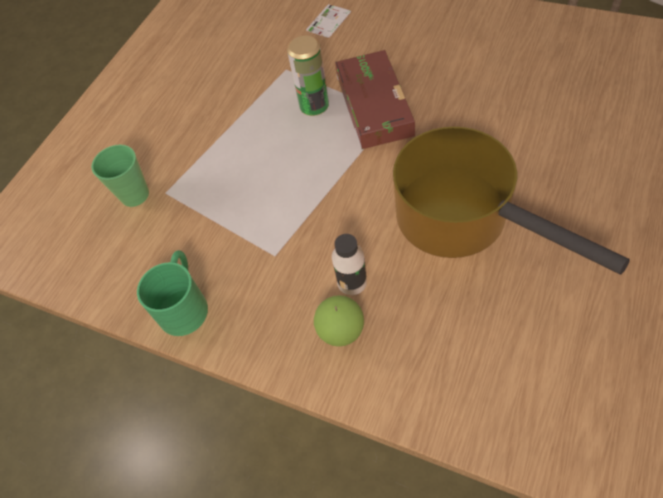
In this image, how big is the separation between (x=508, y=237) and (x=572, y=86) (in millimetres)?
332

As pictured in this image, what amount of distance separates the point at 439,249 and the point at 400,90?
0.308 meters

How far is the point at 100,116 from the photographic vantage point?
110.6 cm

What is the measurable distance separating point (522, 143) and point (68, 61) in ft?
7.370

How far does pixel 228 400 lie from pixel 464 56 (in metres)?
1.117

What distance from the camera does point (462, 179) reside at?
93.3 cm

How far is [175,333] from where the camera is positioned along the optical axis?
2.753 ft

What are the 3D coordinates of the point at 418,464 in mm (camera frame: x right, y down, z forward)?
(223, 554, 1537)

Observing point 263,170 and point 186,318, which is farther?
point 263,170

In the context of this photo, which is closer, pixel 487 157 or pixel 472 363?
pixel 472 363

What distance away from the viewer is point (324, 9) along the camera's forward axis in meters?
1.198

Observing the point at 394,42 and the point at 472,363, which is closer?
the point at 472,363

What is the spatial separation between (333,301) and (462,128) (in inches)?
12.63

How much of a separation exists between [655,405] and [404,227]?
39.0cm

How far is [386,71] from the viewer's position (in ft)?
3.381

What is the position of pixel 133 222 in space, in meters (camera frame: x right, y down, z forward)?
(-0.320, -0.042, 0.966)

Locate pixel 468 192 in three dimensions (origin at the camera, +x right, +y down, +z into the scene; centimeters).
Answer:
(21.1, -8.6, 91.8)

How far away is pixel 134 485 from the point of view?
158.9cm

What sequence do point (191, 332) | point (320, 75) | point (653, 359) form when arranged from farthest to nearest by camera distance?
point (320, 75) > point (191, 332) > point (653, 359)

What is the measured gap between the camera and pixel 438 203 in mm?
914

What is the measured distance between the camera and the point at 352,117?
3.285 ft

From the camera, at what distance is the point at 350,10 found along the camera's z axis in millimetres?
1188

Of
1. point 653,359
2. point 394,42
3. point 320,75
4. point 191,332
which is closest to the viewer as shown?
point 653,359
